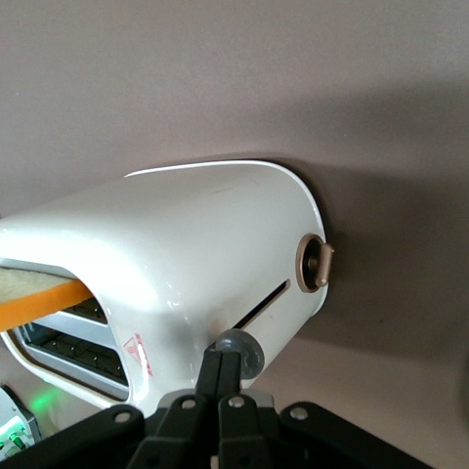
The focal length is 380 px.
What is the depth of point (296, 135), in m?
0.272
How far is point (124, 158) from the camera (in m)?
0.386
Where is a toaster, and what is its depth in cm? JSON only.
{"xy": [190, 253], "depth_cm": 18.0}
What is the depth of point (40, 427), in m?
0.908
